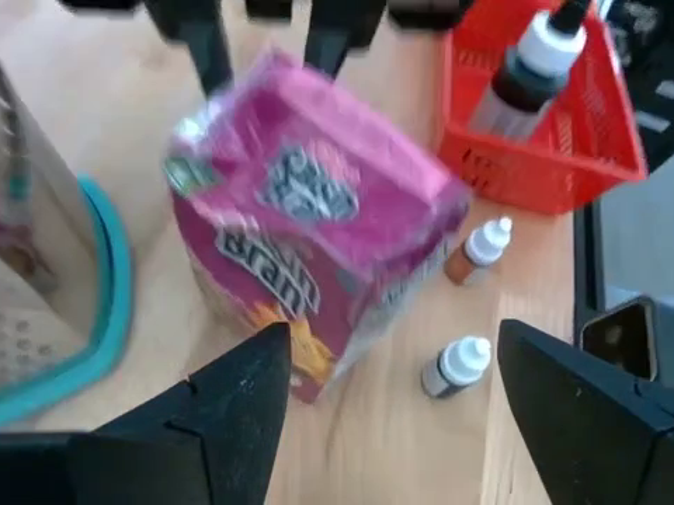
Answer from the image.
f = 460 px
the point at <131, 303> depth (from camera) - 8.2 inches
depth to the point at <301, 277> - 4.7 inches
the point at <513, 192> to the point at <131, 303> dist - 8.3 inches
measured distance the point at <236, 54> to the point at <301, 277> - 9.5 inches
